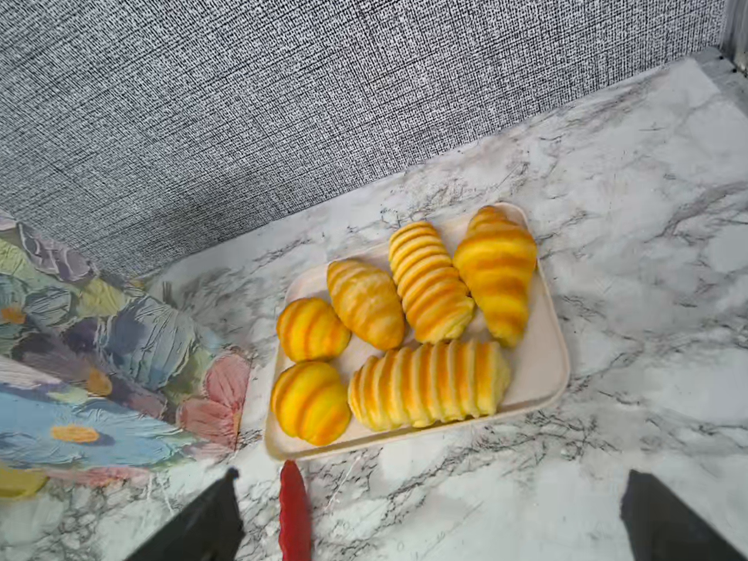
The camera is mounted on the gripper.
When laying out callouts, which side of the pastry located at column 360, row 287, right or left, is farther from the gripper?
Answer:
left
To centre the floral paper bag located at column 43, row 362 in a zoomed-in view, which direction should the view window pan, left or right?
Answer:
left
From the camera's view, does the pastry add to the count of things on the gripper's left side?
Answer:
yes
